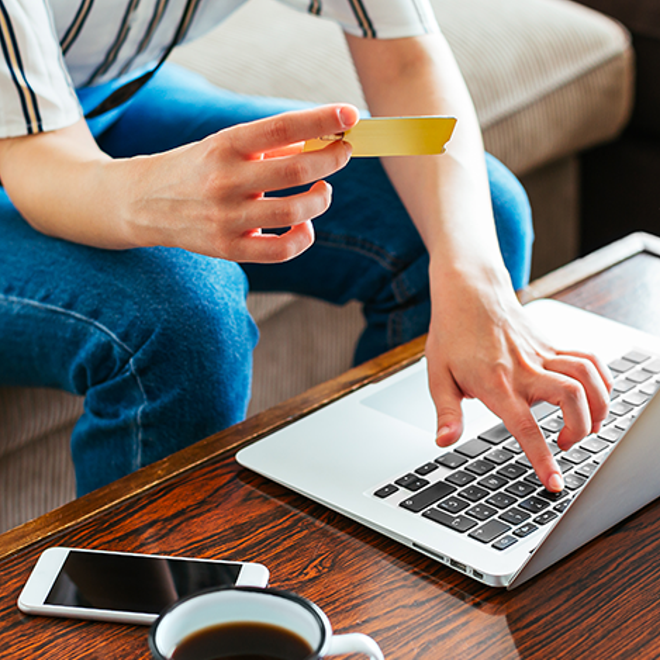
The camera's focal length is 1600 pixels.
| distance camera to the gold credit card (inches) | 33.7 |
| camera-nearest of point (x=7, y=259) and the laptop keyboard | laptop keyboard |
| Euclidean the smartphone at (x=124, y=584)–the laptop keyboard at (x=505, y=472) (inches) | 9.3 |
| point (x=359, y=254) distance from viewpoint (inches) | 49.4 |
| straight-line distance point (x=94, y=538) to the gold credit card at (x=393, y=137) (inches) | 11.2 |
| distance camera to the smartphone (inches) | 33.8 |
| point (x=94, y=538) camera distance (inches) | 35.9 |
